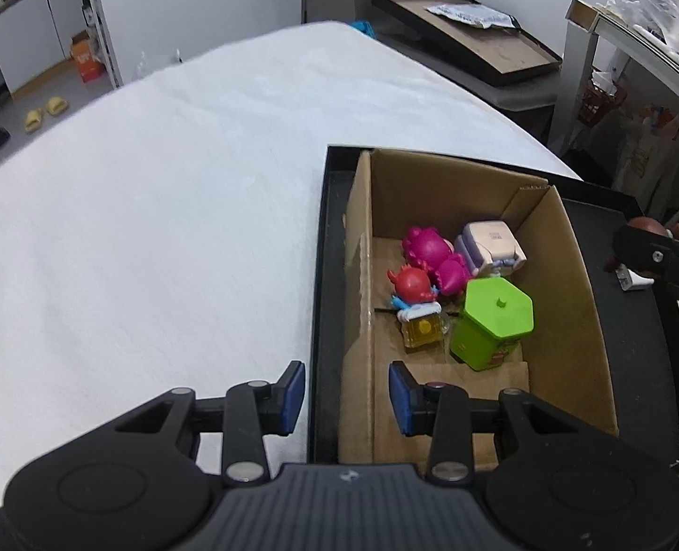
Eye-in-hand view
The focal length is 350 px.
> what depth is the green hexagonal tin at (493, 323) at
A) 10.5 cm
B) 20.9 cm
B) 20.9 cm
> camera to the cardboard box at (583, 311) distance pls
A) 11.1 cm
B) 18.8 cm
B) 18.8 cm
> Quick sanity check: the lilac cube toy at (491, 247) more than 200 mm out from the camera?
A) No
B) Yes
B) Yes
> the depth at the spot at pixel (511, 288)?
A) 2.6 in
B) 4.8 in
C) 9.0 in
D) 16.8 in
C) 9.0 in
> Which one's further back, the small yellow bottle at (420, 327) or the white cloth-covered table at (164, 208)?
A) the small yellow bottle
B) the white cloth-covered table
B) the white cloth-covered table
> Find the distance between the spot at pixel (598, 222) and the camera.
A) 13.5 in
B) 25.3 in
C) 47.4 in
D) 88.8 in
A) 13.5 in
